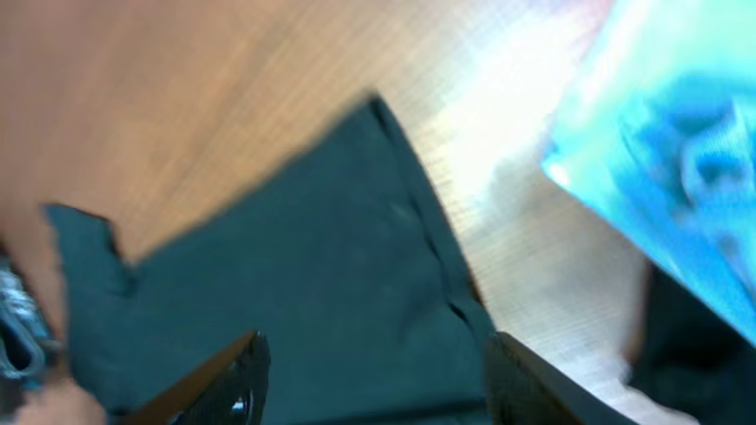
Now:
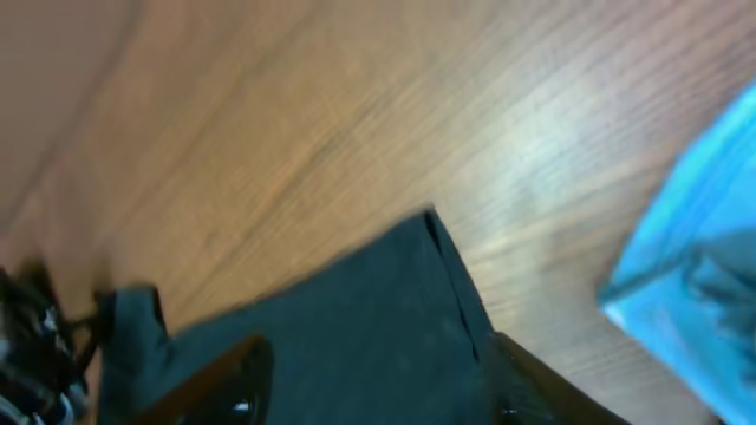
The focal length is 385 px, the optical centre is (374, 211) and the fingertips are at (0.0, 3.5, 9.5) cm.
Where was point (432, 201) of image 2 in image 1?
[378, 86]
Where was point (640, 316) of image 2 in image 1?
[580, 173]
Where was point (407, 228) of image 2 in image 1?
[356, 120]
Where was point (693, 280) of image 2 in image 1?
[632, 132]
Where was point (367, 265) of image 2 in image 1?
[319, 162]
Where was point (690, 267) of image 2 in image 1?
[629, 120]
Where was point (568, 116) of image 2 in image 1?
out of view
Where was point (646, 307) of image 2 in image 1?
[586, 163]
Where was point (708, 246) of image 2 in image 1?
[647, 97]
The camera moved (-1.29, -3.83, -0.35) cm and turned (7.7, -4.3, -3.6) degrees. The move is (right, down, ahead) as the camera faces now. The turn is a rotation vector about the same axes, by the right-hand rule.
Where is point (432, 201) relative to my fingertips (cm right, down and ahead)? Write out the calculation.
Same point in image 1: (378, 86)
Lens distortion: small
Corrected for the turn = (378, 86) rotated by (-7.7, 4.3, 3.6) degrees = (412, 142)
Disparity in y = 142 - 201 = -59 px
Pixels from centre = 142 - 211 = -69 px
Depth = (focal length × move down - pixels from centre × move ahead) / disparity = (385 × (-3.83) - (-69) × (-0.35)) / (-59) = (-1474.55 - 24.15) / (-59) = -1498.7 / (-59) = 25.4 cm
Right of the camera = (x - centre x) × depth / focal length = (432 - 374) × 25.4 / 385 = 3.8 cm
Down from the camera = (y - centre y) × depth / focal length = (201 - 211) × 25.4 / 385 = -0.7 cm
From the fingertips = (right, down, depth) - fingertips = (3.8, -0.7, 25.4) - (0.0, 3.5, 9.5) = (3.8, -4.2, 15.9) cm
Would the fingertips close on that exact spot? no
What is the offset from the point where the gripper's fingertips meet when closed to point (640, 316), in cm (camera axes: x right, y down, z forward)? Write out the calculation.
Same point in image 1: (580, 173)
Lens distortion: small
Corrected for the turn = (580, 173) rotated by (-7.7, 4.3, 3.6) degrees = (619, 239)
Disparity in y = 239 - 316 = -77 px
Pixels from centre = 239 - 211 = 28 px
Depth = (focal length × move down - pixels from centre × move ahead) / disparity = (385 × (-3.83) - 28 × (-0.35)) / (-77) = (-1474.55 - (-9.8)) / (-77) = -1464.75 / (-77) = 19.0 cm
Right of the camera ≈ 13.3 cm
Down from the camera ≈ 5.3 cm
From the fingertips = (right, down, depth) - fingertips = (13.3, 5.3, 19.0) - (0.0, 3.5, 9.5) = (13.3, 1.8, 9.5) cm
Would the fingertips close on that exact spot? no
